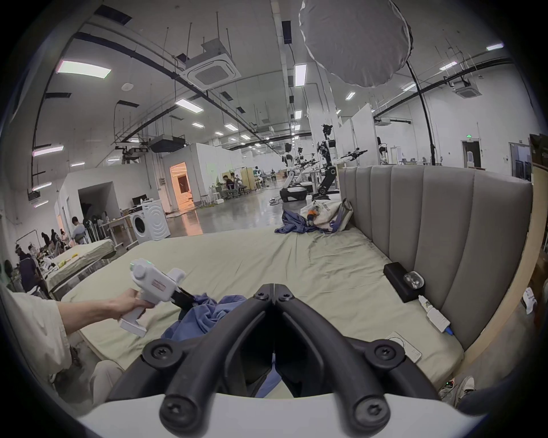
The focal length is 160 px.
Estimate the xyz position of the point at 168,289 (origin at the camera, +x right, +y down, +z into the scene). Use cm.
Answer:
(-26.3, 17.6, 32.6)

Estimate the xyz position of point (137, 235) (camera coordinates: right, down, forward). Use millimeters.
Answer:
(-2884, 350, 2636)

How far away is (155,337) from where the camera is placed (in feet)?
1.039

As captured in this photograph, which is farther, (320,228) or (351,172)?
(320,228)

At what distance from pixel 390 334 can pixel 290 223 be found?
34.76 inches

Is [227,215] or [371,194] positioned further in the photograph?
[227,215]

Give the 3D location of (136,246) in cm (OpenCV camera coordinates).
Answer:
(-140.0, 28.0, 126.0)

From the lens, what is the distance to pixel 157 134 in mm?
5593

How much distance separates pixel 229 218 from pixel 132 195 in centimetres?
540.7

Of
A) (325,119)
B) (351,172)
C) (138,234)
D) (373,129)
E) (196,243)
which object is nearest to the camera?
(351,172)

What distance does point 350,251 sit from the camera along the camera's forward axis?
0.641 m

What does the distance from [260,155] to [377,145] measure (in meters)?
6.291

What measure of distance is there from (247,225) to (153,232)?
6.391 feet

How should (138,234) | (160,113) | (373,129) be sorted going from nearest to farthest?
1. (373,129)
2. (138,234)
3. (160,113)

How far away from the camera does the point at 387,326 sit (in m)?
0.273

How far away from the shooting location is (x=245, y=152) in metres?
7.503

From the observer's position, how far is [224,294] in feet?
1.703

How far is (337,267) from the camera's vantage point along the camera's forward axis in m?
0.561

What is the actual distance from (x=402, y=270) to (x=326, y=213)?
58.5cm

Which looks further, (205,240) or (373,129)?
(373,129)

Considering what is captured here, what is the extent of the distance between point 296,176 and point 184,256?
3.929 meters

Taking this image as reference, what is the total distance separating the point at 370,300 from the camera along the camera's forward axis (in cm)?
37.2

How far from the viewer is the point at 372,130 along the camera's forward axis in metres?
2.000
